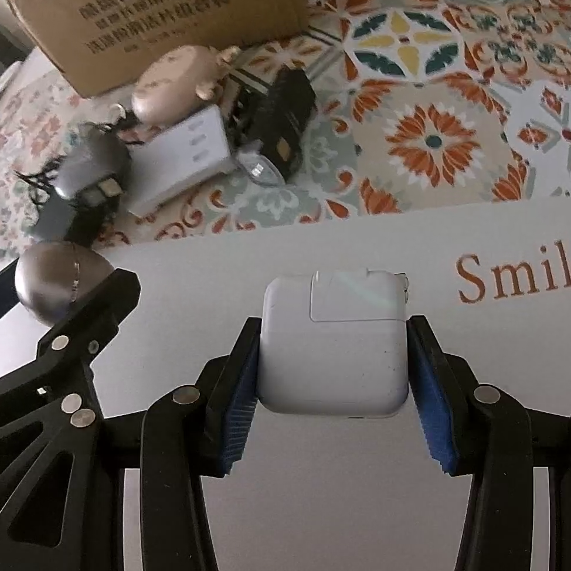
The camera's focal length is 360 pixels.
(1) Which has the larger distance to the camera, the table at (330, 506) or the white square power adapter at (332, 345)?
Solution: table
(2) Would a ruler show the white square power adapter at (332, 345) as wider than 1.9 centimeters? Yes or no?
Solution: Yes.
